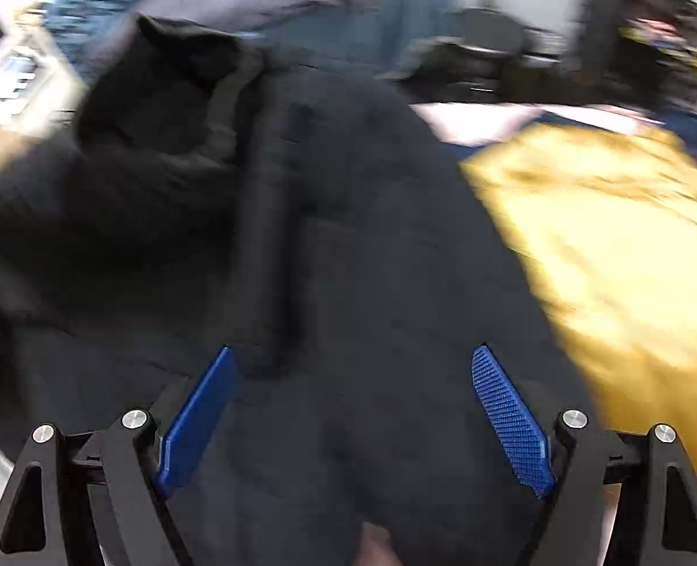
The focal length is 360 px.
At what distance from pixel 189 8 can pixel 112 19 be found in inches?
25.09

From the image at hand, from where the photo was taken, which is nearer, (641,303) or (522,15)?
(641,303)

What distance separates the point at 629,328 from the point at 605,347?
0.71 inches

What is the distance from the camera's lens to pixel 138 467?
0.055m

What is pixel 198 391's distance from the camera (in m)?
0.084

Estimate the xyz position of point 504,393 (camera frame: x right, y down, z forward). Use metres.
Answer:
(0.042, 0.031, 0.085)

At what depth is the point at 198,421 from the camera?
0.264 feet

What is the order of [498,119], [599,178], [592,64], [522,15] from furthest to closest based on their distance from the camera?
[522,15] → [592,64] → [498,119] → [599,178]

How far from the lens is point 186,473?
68mm

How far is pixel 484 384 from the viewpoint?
102 millimetres

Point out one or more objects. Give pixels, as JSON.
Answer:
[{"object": "large black garment", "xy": [355, 223]}, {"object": "mustard-yellow garment", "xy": [660, 280]}]

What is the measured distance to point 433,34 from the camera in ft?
2.335

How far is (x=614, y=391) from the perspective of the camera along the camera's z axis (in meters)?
0.141

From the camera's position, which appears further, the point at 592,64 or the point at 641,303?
the point at 592,64

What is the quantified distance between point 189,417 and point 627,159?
31.6cm

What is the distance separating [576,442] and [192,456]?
8.7 cm

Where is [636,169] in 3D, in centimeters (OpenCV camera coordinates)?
(22.3, -8.1, 19.5)

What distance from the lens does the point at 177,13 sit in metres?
0.774
